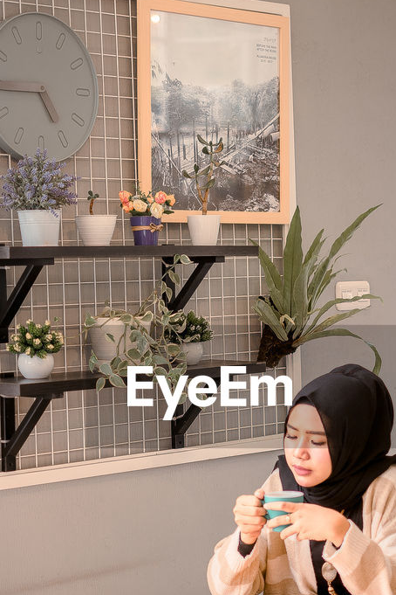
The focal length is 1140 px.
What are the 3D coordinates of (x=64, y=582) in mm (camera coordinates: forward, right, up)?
(2845, -341, -722)

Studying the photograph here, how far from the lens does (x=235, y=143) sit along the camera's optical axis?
129 inches

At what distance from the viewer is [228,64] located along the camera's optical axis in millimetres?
3262

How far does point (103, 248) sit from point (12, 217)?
0.23 metres

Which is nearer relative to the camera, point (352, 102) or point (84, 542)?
point (84, 542)

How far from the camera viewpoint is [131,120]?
10.0 ft

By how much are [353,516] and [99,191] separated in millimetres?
1059

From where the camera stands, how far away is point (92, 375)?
111 inches

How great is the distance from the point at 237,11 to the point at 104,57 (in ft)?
1.65

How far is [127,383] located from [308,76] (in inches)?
45.4

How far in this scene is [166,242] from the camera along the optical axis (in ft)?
10.1

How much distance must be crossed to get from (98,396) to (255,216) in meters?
0.74

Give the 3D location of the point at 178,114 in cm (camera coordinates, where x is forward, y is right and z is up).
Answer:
(314, -5, 49)

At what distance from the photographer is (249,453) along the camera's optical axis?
332 centimetres

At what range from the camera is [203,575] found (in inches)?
125

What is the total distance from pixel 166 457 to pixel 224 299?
0.51 meters

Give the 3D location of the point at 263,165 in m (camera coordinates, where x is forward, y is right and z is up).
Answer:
(3.35, 0.19, 0.38)

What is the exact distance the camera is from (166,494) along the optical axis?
3096 millimetres

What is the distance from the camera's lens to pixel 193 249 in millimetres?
3009

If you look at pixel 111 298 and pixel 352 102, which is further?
pixel 352 102

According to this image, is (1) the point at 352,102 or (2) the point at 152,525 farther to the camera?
(1) the point at 352,102
